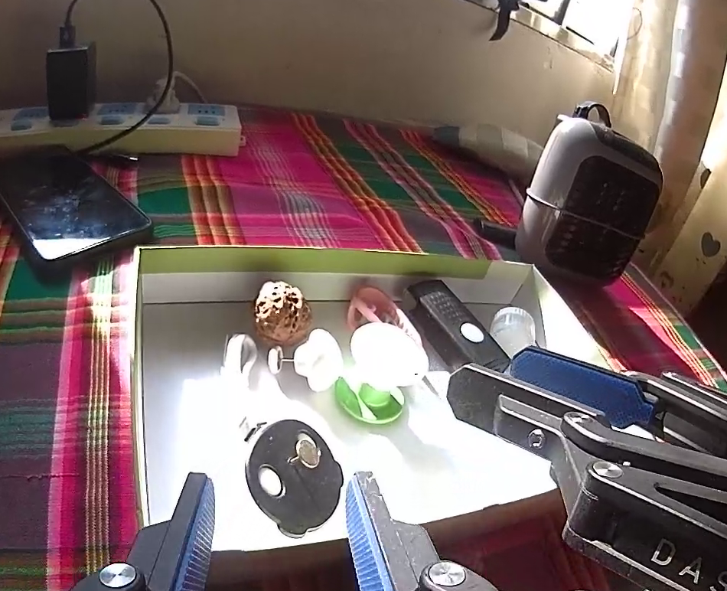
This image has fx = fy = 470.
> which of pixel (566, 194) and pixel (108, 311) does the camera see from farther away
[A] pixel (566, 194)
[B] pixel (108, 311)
[A]
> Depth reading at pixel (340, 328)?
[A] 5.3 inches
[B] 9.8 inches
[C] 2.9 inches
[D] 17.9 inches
[B]
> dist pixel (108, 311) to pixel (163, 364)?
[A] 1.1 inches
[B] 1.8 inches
[B]
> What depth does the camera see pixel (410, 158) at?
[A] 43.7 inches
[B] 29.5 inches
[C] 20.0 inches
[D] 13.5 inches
[C]
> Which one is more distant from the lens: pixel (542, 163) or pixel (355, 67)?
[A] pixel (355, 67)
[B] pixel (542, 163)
[A]
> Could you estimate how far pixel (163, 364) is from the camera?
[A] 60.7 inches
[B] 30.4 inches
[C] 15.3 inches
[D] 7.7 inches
[D]
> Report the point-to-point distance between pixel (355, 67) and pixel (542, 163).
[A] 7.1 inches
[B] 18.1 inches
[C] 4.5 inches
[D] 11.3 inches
[D]
